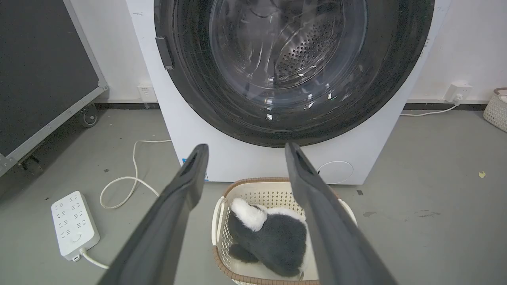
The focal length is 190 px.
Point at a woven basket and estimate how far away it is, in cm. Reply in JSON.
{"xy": [264, 191], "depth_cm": 53.7}
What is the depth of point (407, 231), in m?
0.54
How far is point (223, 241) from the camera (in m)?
0.46
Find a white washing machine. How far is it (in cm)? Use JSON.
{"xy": [277, 71], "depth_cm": 46.5}
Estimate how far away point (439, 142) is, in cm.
82.3
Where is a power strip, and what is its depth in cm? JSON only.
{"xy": [78, 236], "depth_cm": 54.0}
